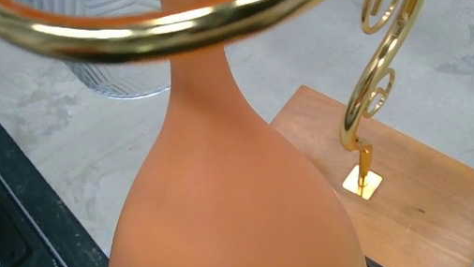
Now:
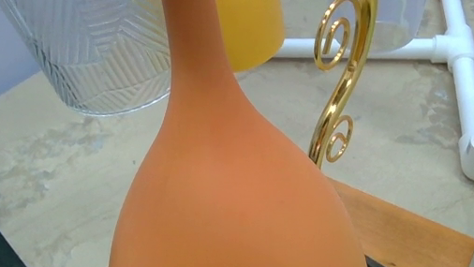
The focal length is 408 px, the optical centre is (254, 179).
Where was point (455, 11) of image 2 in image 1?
out of view
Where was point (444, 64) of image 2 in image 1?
out of view
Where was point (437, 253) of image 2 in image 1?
[469, 200]
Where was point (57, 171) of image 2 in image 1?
[79, 97]
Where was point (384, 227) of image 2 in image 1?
[416, 170]
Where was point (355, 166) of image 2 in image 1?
[390, 98]
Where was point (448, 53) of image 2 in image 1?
out of view
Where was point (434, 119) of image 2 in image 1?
out of view
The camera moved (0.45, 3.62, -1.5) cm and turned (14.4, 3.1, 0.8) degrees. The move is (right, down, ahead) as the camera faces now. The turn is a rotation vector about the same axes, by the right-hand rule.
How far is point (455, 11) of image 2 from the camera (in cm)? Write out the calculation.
Same point in image 1: out of view, so can't triangulate
Depth ≈ 54.4 cm
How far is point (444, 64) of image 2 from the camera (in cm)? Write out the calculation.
Same point in image 1: out of view, so can't triangulate
Depth ≈ 52.0 cm
